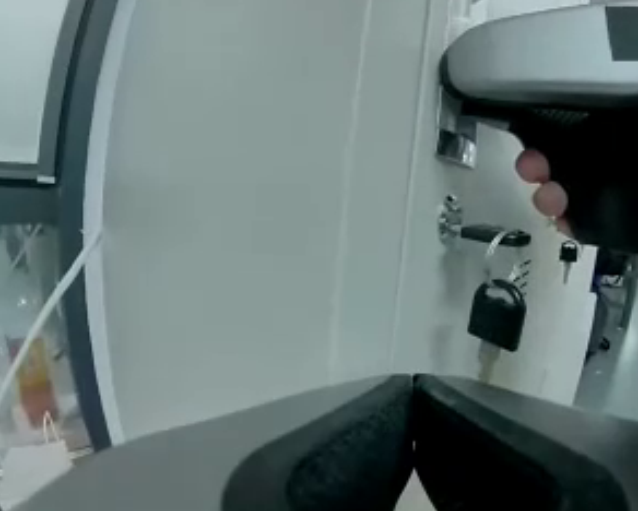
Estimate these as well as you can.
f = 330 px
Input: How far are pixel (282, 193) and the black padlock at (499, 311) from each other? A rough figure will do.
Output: 10cm.
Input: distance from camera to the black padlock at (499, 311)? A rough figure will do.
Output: 13cm.
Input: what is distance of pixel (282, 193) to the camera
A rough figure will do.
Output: 9cm.
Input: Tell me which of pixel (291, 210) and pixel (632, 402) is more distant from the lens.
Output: Pixel (632, 402).
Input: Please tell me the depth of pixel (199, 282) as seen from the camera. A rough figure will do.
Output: 8cm.
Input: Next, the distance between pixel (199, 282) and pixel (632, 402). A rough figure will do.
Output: 187cm.
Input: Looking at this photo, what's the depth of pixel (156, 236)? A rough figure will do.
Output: 7cm.
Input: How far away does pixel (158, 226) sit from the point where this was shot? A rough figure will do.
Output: 7cm.
